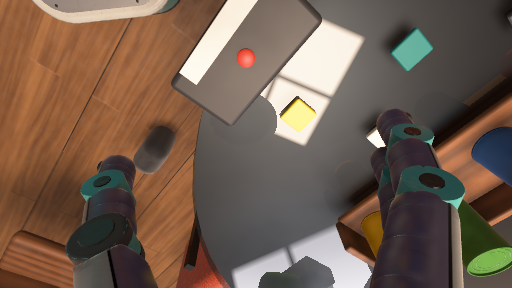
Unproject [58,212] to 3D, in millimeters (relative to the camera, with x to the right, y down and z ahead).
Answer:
(-1173, 407, 1490)

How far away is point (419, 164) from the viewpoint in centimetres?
7.5

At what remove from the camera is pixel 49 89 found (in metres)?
1.107

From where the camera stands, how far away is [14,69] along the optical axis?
105.7cm

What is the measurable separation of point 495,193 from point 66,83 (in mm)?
1450

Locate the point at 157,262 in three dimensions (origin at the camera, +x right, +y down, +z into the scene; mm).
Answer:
(-696, 838, 1774)

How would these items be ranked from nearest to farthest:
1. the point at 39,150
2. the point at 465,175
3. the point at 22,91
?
1. the point at 465,175
2. the point at 22,91
3. the point at 39,150

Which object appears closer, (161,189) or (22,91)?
(22,91)

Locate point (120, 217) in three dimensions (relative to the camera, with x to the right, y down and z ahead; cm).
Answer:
(-4.3, 2.3, 7.9)

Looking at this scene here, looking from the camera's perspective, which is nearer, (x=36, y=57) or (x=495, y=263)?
(x=495, y=263)

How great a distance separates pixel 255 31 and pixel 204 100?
0.347 ft

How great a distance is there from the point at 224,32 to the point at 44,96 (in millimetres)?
1240

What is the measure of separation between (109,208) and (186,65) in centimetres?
24.9

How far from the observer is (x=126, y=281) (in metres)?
0.061

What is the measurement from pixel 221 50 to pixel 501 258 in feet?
1.558

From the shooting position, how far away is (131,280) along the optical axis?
62 mm

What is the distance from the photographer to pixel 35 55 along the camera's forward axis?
103.1 centimetres

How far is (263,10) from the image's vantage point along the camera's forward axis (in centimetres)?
27.5

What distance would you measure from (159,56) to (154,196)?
803 millimetres

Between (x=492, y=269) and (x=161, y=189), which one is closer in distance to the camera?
(x=492, y=269)

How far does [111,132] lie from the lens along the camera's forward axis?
122.8 cm

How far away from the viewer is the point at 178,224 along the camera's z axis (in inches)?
62.25

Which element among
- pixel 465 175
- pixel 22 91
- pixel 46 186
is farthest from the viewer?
pixel 46 186
